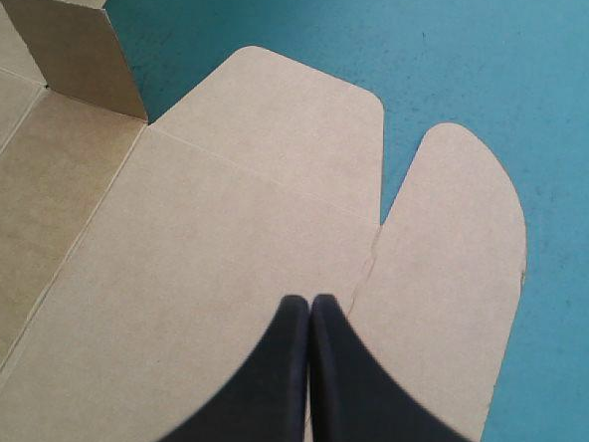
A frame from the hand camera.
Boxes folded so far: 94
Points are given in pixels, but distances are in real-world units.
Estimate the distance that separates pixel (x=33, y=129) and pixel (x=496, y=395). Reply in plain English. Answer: approx 35.4cm
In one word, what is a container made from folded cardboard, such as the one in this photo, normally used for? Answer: Packaging
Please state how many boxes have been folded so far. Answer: So far, 94 boxes have been folded.
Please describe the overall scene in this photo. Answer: A piece of brown cardboard with fold lines and rounded flaps lies partly unfolded on a blue-green surface. Part of it stands upright towards the upper left. Two dark, tapering gripper fingers extend into view from the bottom edge.
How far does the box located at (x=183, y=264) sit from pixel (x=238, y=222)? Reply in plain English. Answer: They're about 4.4cm apart.
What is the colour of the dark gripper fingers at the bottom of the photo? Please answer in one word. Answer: Black
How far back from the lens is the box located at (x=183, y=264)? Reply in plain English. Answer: Roughly 31.9cm.
